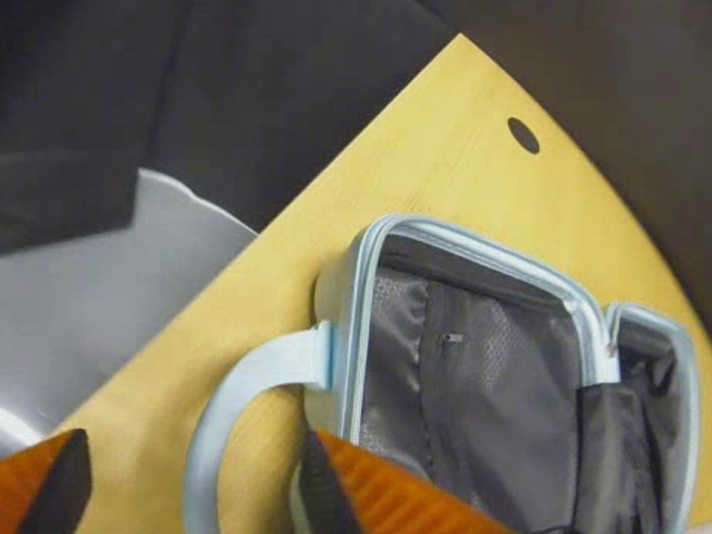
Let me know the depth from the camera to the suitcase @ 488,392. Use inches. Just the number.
11

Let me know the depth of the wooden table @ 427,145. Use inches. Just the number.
17

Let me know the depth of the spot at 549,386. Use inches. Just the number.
12

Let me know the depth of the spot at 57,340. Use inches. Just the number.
28

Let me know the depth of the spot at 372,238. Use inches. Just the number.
9

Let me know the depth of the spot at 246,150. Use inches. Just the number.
35

